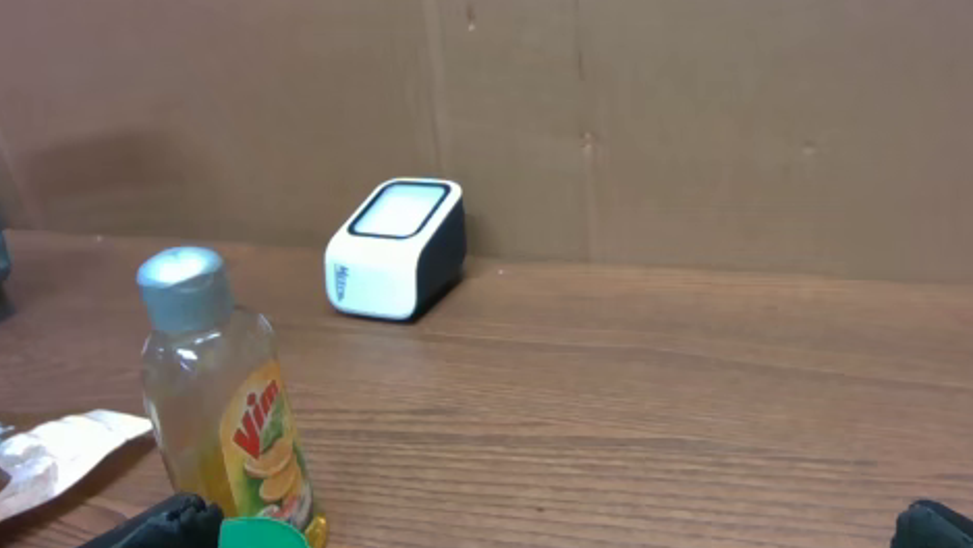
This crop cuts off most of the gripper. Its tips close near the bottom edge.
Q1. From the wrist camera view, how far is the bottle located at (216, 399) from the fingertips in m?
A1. 0.230 m

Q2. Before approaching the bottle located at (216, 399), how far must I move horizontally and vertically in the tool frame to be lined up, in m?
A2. left 0.146 m / down 0.085 m

